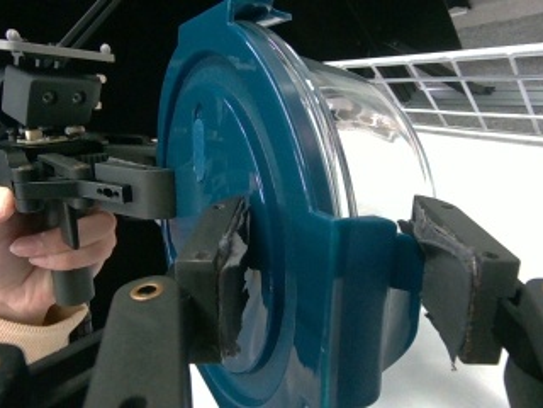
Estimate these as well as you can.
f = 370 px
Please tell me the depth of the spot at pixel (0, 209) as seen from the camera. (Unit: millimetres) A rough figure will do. 202 mm
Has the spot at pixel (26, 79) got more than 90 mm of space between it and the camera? yes
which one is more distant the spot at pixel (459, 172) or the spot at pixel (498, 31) the spot at pixel (498, 31)
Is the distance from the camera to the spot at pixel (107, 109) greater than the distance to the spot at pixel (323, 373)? yes
